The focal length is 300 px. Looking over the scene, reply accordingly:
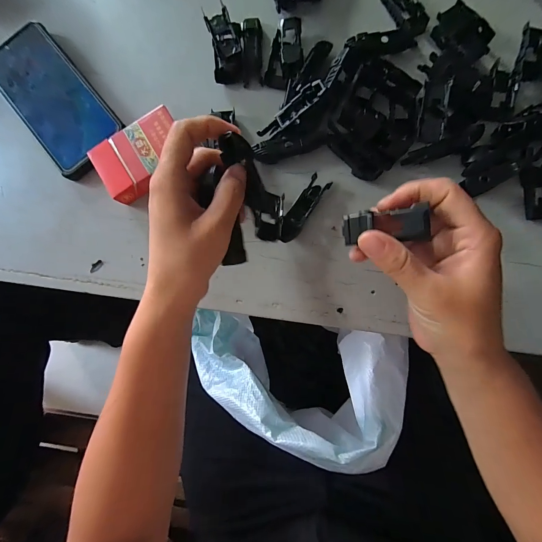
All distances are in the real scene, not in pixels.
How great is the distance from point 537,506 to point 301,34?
17.43 inches

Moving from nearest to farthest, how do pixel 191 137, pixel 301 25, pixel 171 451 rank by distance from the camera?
pixel 191 137
pixel 171 451
pixel 301 25

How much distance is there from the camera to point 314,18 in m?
0.311

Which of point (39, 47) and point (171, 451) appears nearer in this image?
point (171, 451)

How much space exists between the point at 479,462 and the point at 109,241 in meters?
0.379

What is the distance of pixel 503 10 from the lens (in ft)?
0.978

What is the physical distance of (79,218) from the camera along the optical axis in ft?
0.990

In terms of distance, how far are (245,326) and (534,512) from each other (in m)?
0.368

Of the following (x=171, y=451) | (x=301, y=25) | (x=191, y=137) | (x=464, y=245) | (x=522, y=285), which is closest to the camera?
(x=464, y=245)

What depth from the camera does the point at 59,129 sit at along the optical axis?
0.306 meters

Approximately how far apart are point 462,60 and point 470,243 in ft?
0.730

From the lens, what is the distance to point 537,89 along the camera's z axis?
286 mm

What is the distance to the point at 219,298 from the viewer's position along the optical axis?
0.923ft

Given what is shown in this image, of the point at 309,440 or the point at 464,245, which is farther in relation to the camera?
the point at 309,440

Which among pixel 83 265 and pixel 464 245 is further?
pixel 83 265

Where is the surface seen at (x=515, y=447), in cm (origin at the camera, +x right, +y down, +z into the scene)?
(16.0, 11.6, 19.6)

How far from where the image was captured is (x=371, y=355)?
35.2cm

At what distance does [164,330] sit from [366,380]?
0.238 metres

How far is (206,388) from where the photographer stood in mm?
384

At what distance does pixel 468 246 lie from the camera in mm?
175

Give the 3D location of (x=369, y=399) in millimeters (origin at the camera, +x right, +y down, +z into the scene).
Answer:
(105, 136, 318)

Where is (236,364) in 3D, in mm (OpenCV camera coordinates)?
(-43, 118, 377)

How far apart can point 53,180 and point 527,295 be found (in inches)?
18.55
